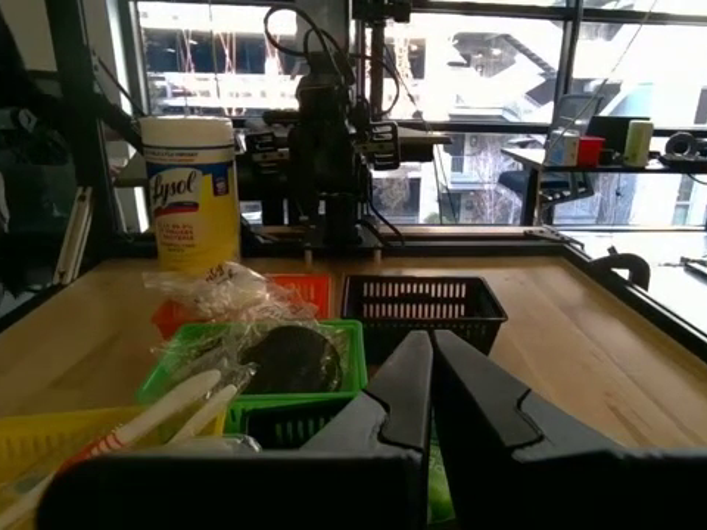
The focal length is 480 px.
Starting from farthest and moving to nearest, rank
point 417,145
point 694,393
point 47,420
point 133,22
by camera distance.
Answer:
point 133,22, point 417,145, point 694,393, point 47,420

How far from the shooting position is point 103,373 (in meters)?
0.450

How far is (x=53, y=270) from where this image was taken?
0.685 m

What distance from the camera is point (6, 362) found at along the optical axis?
1.532 feet

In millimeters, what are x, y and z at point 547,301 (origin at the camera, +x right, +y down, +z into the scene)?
(252, 47, 602)

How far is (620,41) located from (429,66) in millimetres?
1438

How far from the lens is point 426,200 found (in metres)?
3.616

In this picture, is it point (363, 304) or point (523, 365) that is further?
point (363, 304)

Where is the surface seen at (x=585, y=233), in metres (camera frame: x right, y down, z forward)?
(1.855, -0.253, 3.667)

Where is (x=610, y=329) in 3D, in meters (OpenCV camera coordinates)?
(0.298, 0.074, 0.529)

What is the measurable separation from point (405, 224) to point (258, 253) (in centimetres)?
28.5

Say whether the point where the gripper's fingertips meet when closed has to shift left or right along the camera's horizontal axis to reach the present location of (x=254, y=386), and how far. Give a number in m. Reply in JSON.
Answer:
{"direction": "left", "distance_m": 0.090}

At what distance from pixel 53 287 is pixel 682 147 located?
9.866ft

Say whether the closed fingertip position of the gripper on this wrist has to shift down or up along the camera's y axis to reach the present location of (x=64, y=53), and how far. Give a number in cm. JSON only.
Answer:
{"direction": "up", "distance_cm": 29.6}

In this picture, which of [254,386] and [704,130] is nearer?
[254,386]

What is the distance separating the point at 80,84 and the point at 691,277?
3597mm

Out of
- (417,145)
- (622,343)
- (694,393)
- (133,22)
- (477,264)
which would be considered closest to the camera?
(694,393)

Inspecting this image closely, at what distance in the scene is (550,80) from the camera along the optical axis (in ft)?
11.377

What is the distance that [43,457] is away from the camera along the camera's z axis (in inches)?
11.81

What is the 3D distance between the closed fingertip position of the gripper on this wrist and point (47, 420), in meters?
0.289

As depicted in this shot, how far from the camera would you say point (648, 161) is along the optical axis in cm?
238.0

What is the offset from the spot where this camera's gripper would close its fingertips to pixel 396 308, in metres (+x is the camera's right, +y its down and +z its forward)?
(0.031, 0.031, 0.433)

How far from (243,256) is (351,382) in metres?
0.448

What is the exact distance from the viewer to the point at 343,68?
2.028ft

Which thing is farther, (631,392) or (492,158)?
(492,158)

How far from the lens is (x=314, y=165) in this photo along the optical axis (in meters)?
0.563

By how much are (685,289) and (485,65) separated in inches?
81.76
